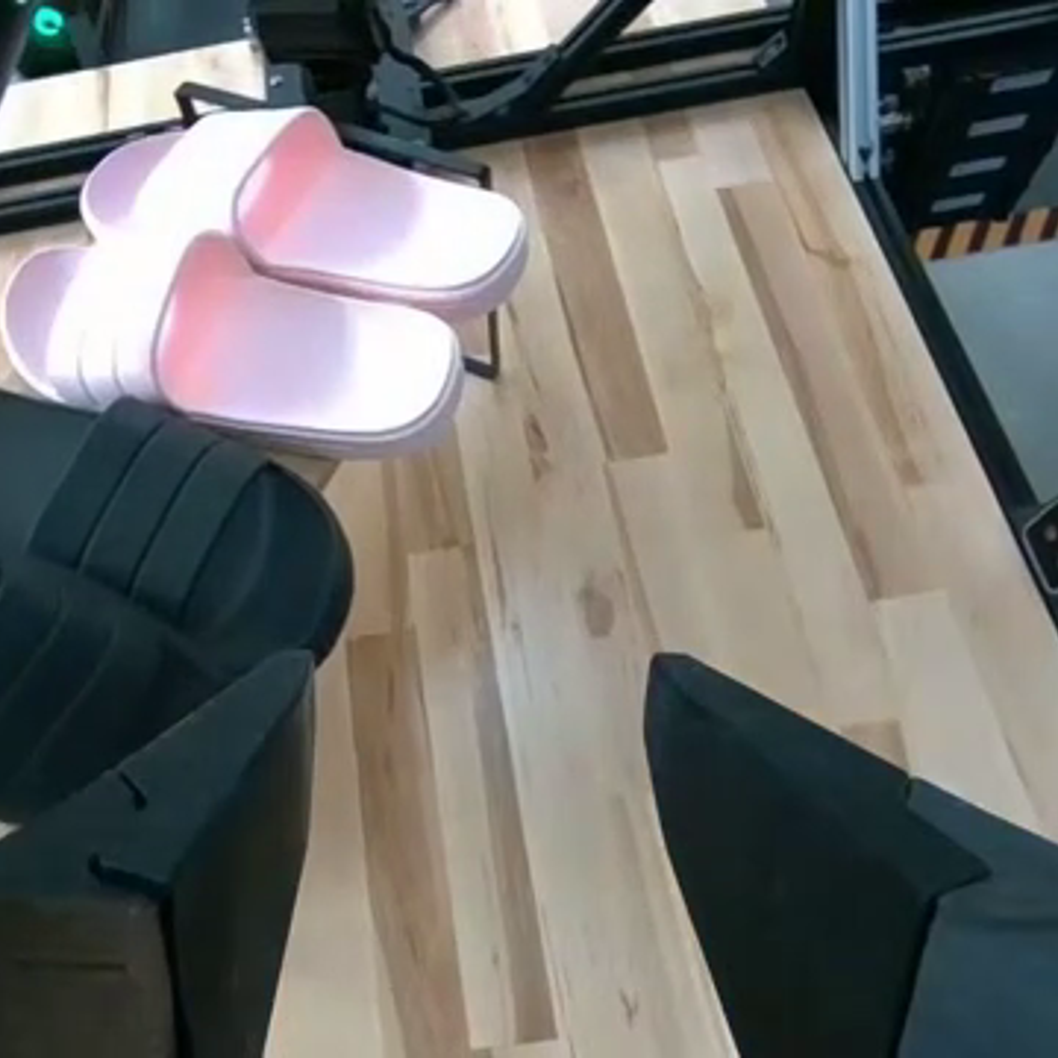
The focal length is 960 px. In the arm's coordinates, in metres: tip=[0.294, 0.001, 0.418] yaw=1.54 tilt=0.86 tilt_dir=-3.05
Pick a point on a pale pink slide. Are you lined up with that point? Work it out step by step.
Pale pink slide: at (351, 224)
Spot straight below the gripper: (549, 978)
Gap right in the picture ≈ -0.080 m
Gap up in the picture ≈ 0.351 m
Picture right, in the arm's axes = (cos(yaw), sin(yaw)) = (cos(1.54), sin(1.54)) = (0.031, 1.000)
Picture up, in the arm's axes = (-sin(yaw), cos(yaw)) = (-1.000, 0.031)
Move = gap right · picture right + gap up · picture up = -0.080 · (0.031, 1.000) + 0.351 · (-1.000, 0.031) = (-0.353, -0.069) m
Goal = tip + move = (0.294, 0.001) + (-0.353, -0.069) = (-0.059, -0.068) m
Length of the move = √((-0.353)² + (-0.069)²) = 0.360 m
Lined up (within 0.02 m)? 0.360 ≥ 0.02, so no
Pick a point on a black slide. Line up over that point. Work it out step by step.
Black slide: at (116, 489)
Spot straight below the gripper: (549, 978)
Gap right in the picture ≈ -0.176 m
Gap up in the picture ≈ 0.185 m
Picture right, in the arm's axes = (cos(yaw), sin(yaw)) = (cos(1.54), sin(1.54)) = (0.031, 1.000)
Picture up, in the arm's axes = (-sin(yaw), cos(yaw)) = (-1.000, 0.031)
Move = gap right · picture right + gap up · picture up = -0.176 · (0.031, 1.000) + 0.185 · (-1.000, 0.031) = (-0.190, -0.170) m
Goal = tip + move = (0.294, 0.001) + (-0.190, -0.170) = (0.104, -0.169) m
Length of the move = √((-0.190)² + (-0.170)²) = 0.255 m
Lined up before moving (within 0.02 m)? 0.255 ≥ 0.02, so no
